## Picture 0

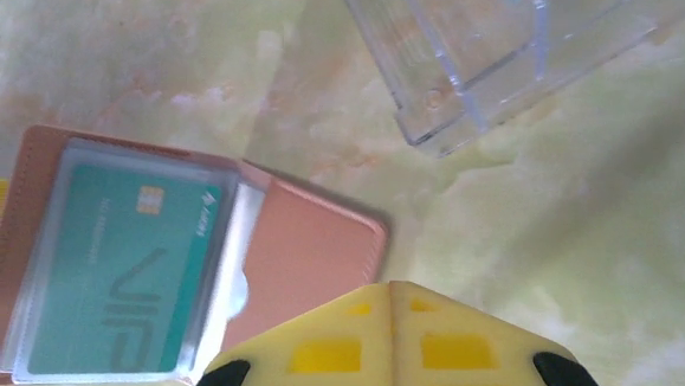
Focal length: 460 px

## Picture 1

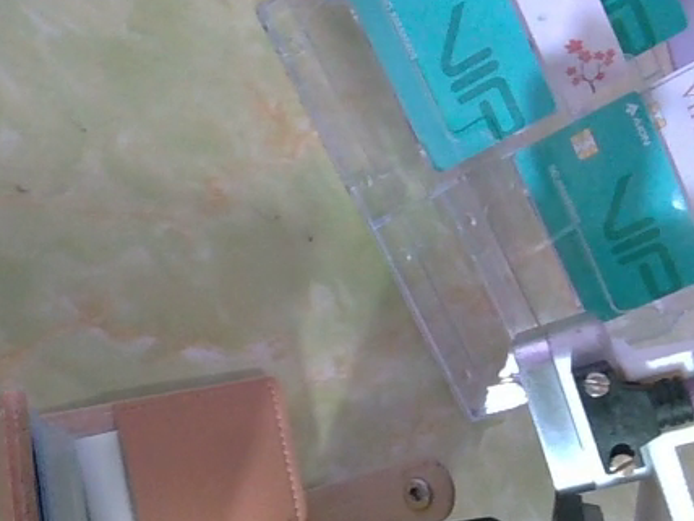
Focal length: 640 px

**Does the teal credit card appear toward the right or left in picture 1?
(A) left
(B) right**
(B) right

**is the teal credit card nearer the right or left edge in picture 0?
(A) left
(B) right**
(A) left

